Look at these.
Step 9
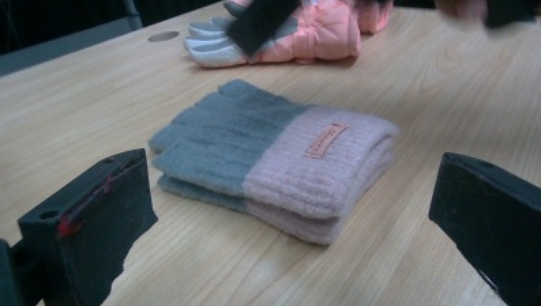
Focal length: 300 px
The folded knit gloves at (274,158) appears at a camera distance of 16.1 centimeters.
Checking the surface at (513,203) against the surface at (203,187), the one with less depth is the surface at (513,203).
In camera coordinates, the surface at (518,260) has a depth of 6.6 centimeters.
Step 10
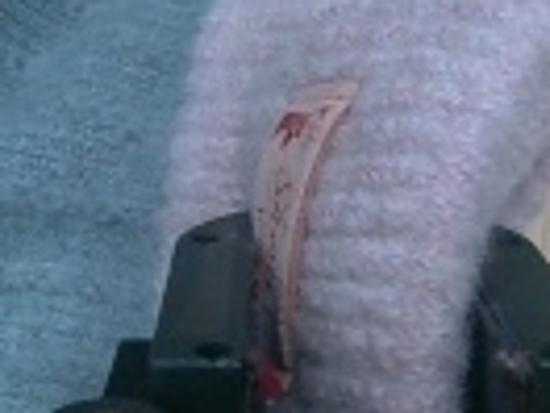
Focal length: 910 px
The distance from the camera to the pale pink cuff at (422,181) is 9.1 centimeters.
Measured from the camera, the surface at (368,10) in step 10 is 11.0 centimeters away.
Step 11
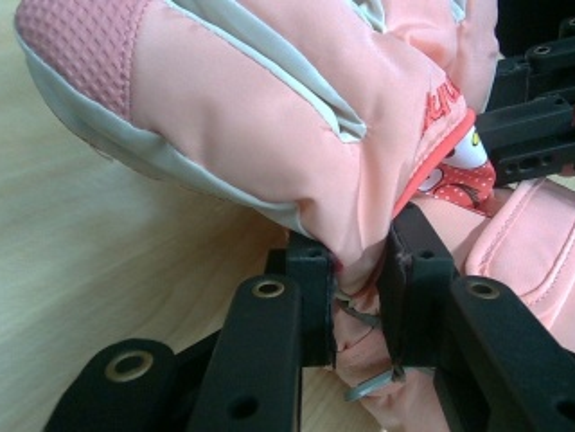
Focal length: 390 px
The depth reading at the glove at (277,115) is 7.3 centimeters.
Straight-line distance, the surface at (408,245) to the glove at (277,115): 3.6 centimeters.
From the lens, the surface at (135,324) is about 15.1 centimeters away.
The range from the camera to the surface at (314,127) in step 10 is 10.1 centimeters.
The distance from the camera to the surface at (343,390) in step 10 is 8.8 centimeters.
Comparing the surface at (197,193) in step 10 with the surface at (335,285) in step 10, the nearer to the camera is the surface at (335,285) in step 10.
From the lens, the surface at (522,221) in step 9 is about 6.5 centimeters away.
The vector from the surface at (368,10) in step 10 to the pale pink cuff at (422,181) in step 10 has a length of 2.9 centimeters.
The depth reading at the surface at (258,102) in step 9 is 22.5 centimeters.
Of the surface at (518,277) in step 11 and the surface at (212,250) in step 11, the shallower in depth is the surface at (518,277) in step 11.
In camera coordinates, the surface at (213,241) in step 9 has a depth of 15.8 centimeters.
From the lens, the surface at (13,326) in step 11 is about 13.8 centimeters away.
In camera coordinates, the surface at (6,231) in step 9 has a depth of 17.5 centimeters.
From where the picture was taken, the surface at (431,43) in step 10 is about 10.1 centimeters away.
